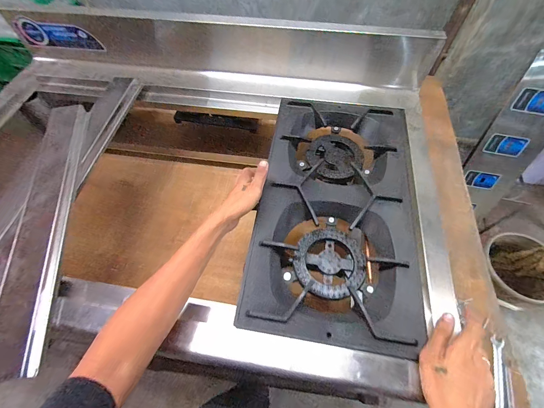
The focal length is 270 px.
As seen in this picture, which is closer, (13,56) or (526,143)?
(526,143)

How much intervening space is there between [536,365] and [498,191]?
83.8 cm

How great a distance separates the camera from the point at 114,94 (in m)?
0.696

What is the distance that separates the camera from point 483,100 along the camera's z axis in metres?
1.131

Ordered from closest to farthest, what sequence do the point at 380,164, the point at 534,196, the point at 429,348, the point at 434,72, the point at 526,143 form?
the point at 429,348, the point at 380,164, the point at 526,143, the point at 434,72, the point at 534,196

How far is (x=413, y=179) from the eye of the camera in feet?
1.783

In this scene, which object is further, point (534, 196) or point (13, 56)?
point (534, 196)

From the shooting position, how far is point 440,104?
1.039 metres

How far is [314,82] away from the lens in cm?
111.1

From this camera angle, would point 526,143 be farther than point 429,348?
Yes

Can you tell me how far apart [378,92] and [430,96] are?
0.664ft

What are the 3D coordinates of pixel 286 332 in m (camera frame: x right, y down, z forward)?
(0.022, 0.195, 0.412)

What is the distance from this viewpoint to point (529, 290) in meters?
1.192

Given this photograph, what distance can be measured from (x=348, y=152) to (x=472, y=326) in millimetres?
397

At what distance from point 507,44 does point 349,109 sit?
756mm

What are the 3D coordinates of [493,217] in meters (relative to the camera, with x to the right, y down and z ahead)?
(0.990, 0.061, 1.207)

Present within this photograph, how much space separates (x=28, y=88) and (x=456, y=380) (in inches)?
42.09

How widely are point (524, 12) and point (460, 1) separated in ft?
0.664

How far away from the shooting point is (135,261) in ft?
2.488

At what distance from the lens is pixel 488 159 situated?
994 mm

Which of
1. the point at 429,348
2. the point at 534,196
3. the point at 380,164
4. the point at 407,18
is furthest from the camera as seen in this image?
the point at 534,196

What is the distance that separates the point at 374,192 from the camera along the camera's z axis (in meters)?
0.520

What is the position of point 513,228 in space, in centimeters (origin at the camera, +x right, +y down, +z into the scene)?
(145.3, 14.6, 163.0)
